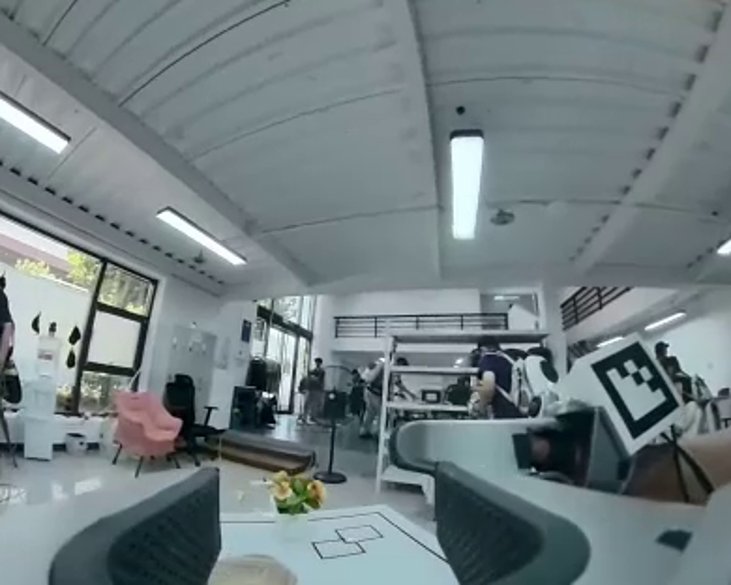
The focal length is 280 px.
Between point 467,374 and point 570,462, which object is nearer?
point 570,462

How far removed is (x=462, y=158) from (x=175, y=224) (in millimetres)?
2462

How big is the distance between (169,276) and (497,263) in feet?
15.216

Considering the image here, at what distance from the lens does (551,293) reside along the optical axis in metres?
3.433

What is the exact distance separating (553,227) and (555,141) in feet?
3.980

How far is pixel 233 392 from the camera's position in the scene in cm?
414.2

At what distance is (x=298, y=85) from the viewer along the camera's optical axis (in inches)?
62.01

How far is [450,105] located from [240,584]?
2.330 metres

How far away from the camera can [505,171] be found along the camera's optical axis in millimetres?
2213

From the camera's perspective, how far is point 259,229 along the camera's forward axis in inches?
122.75

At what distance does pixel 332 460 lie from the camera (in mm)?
3125

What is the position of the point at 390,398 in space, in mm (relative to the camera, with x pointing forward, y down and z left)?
(3188, 1244, -317)

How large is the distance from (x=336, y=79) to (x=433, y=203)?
4.248 ft

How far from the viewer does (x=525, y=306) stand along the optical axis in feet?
12.346

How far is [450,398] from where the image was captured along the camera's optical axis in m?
2.927

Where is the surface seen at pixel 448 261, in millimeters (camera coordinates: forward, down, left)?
(3684, -415, -1084)

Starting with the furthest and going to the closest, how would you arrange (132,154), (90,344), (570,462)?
1. (90,344)
2. (132,154)
3. (570,462)

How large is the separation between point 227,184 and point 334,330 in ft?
8.434

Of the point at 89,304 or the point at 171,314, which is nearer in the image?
the point at 89,304

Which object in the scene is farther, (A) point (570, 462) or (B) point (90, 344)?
(B) point (90, 344)

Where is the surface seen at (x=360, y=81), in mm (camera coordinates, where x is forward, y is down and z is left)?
(1564, -1288, 2)

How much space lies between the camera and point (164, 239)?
3.227 meters

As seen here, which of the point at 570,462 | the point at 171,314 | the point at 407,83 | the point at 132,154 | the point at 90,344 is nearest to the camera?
the point at 570,462
